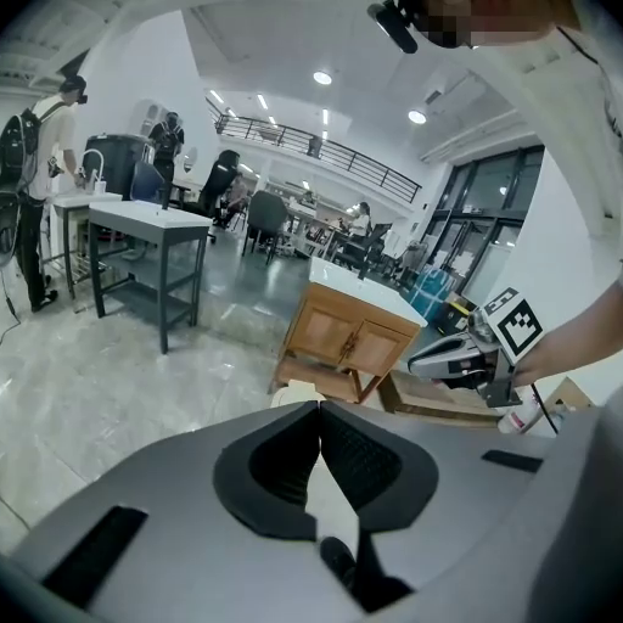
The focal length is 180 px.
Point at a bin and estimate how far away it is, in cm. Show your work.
Pixel: (293, 392)
Edge pixels: (272, 395), (316, 389)
Span in the image = √((316 - 272)² + (395 - 389)²) = 44 px
Physical span ≈ 16.8 cm
Depth = focal length × physical span / span in the image = 180 × 16.8 / 44 = 68.7 cm
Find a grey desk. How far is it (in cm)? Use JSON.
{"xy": [158, 245], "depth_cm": 64.6}
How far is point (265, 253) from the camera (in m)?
2.551
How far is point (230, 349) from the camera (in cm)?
120.8
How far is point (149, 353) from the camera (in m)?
0.872
